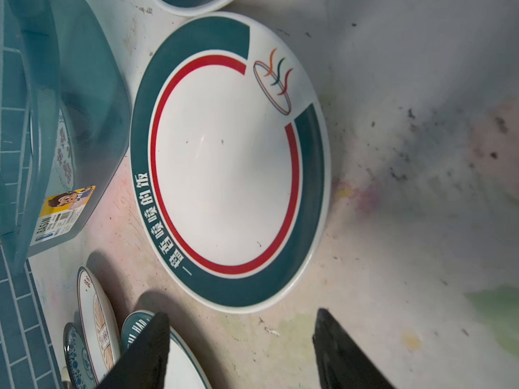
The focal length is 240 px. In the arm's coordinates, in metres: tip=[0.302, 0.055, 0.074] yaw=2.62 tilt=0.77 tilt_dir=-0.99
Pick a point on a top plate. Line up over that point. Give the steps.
Top plate: pixel (233, 169)
Going straight down, the gripper lands at: (291, 274)
Error right in the image ≈ -0.057 m
Error up in the image ≈ 0.047 m
Image right, in the arm's axes = (cos(yaw), sin(yaw)) = (cos(2.62), sin(2.62)) = (-0.867, 0.498)
Image up, in the arm's axes = (-sin(yaw), cos(yaw)) = (-0.498, -0.867)
Move = error right × image right + error up × image up = -0.057 × (-0.867, 0.498) + 0.047 × (-0.498, -0.867) = (0.026, -0.069) m
Target = tip + move = (0.302, 0.055) + (0.026, -0.069) = (0.328, -0.014) m
Length of the move = √(0.026² + (-0.069)²) = 0.074 m
Lined up already (within 0.02 m)? 0.074 ≥ 0.02, so no
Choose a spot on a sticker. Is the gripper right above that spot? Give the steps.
Sticker: pixel (61, 209)
Going straight down, the gripper lands at: (291, 274)
Error right in the image ≈ -0.262 m
Error up in the image ≈ -0.005 m, after correcting for the viewing angle (in raw pixels, the point is above the landing spot)
Image right, in the arm's axes = (cos(yaw), sin(yaw)) = (cos(2.62), sin(2.62)) = (-0.867, 0.498)
Image up, in the arm's axes = (-sin(yaw), cos(yaw)) = (-0.498, -0.867)
Move = error right × image right + error up × image up = -0.262 × (-0.867, 0.498) + (-0.005) × (-0.498, -0.867) = (0.230, -0.126) m
Target = tip + move = (0.302, 0.055) + (0.230, -0.126) = (0.532, -0.071) m
Length of the move = √(0.230² + (-0.126)²) = 0.262 m
Lined up (within 0.02 m)? 0.262 ≥ 0.02, so no
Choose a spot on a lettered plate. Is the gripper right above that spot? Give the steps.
Lettered plate: pixel (185, 376)
Going straight down, the gripper lands at: (291, 274)
Error right in the image ≈ -0.121 m
Error up in the image ≈ -0.153 m
Image right, in the arm's axes = (cos(yaw), sin(yaw)) = (cos(2.62), sin(2.62)) = (-0.867, 0.498)
Image up, in the arm's axes = (-sin(yaw), cos(yaw)) = (-0.498, -0.867)
Move = error right × image right + error up × image up = -0.121 × (-0.867, 0.498) + (-0.153) × (-0.498, -0.867) = (0.181, 0.072) m
Target = tip + move = (0.302, 0.055) + (0.181, 0.072) = (0.483, 0.127) m
Length of the move = √(0.181² + 0.072²) = 0.195 m
Lined up (within 0.02 m)? 0.195 ≥ 0.02, so no
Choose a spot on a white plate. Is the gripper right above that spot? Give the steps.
White plate: pixel (100, 357)
Going straight down, the gripper lands at: (291, 274)
Error right in the image ≈ -0.319 m
Error up in the image ≈ -0.243 m
Image right, in the arm's axes = (cos(yaw), sin(yaw)) = (cos(2.62), sin(2.62)) = (-0.867, 0.498)
Image up, in the arm's axes = (-sin(yaw), cos(yaw)) = (-0.498, -0.867)
Move = error right × image right + error up × image up = -0.319 × (-0.867, 0.498) + (-0.243) × (-0.498, -0.867) = (0.398, 0.052) m
Target = tip + move = (0.302, 0.055) + (0.398, 0.052) = (0.700, 0.107) m
Length of the move = √(0.398² + 0.052²) = 0.401 m
Lined up (within 0.02 m)? 0.401 ≥ 0.02, so no
